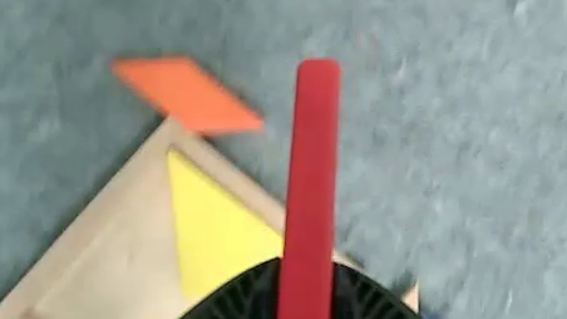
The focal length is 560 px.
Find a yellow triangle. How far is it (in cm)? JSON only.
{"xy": [222, 239], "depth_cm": 25.9}
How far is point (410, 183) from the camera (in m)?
0.28
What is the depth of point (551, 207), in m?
0.28
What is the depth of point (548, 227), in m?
0.28
